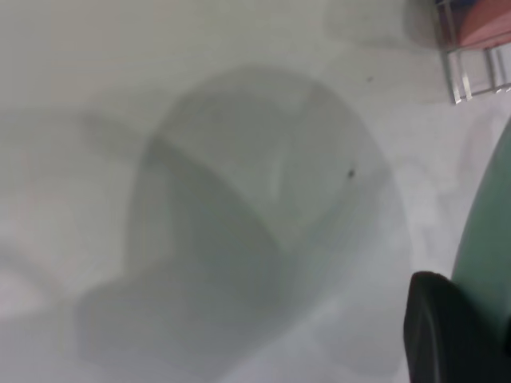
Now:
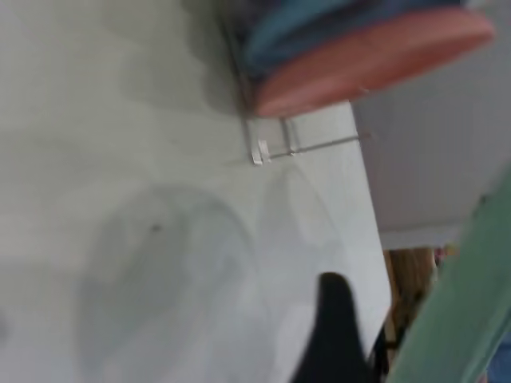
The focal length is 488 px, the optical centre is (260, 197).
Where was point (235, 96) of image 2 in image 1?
[436, 27]
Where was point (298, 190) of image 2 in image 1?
[503, 132]
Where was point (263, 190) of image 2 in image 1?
[464, 132]
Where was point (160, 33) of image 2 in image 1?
out of view
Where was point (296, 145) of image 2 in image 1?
[502, 80]
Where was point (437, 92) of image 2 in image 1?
out of view
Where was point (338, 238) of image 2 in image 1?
out of view
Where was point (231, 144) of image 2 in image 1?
[430, 81]
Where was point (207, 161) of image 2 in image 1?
[405, 101]
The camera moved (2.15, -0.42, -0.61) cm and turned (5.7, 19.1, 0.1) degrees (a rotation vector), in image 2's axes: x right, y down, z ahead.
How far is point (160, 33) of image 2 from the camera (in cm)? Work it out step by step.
Match in image 1: out of view, so can't triangulate
Depth ≈ 31.8 cm
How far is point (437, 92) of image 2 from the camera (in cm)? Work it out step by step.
Match in image 1: out of view, so can't triangulate
Depth ≈ 83.9 cm
